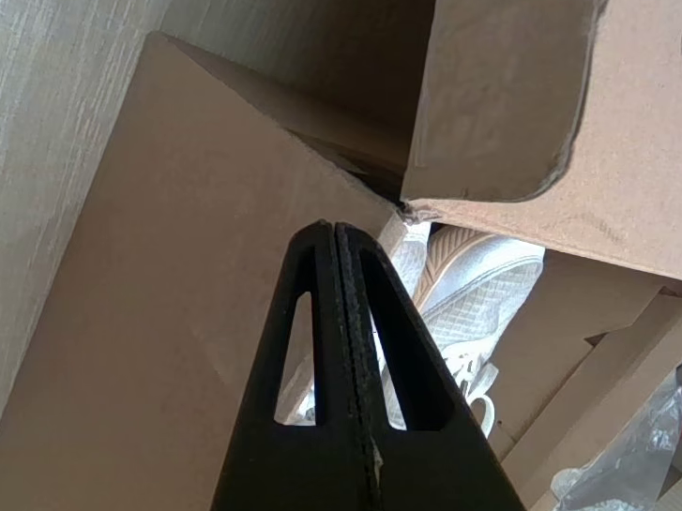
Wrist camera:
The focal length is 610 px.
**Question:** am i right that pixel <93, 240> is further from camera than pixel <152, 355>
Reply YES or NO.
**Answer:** YES.

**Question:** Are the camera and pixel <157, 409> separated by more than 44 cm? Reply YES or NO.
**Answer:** NO.

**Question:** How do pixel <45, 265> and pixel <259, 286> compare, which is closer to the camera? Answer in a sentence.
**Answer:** From the camera's viewpoint, the closer of pixel <45, 265> and pixel <259, 286> is pixel <259, 286>.

